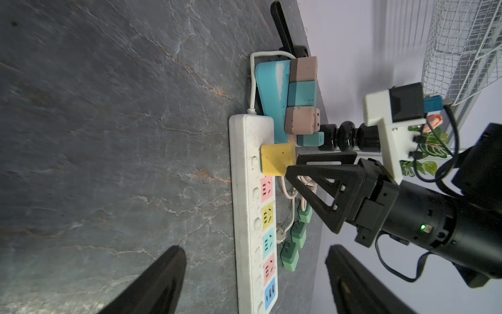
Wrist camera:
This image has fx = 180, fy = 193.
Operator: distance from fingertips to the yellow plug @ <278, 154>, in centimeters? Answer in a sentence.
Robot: The Euclidean distance from the gripper fingertips to the yellow plug @ <278, 154> is 15.2 cm.
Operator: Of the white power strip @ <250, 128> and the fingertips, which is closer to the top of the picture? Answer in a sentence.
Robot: The white power strip @ <250, 128> is closer to the top edge than the fingertips.
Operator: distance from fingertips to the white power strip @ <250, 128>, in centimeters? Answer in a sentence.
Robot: The Euclidean distance from the gripper fingertips to the white power strip @ <250, 128> is 15.8 cm.
